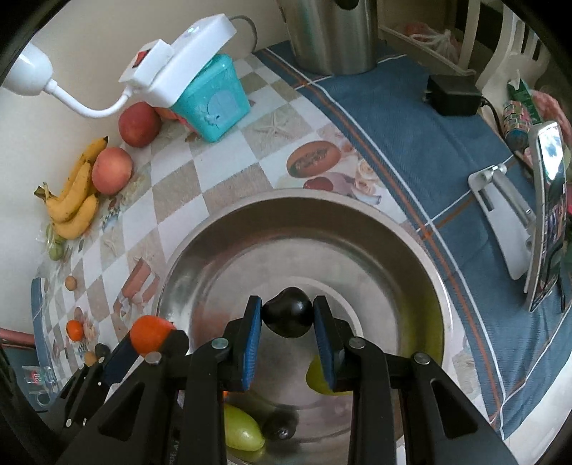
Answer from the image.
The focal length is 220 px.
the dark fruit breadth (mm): 28
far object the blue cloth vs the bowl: blue cloth
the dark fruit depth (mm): 109
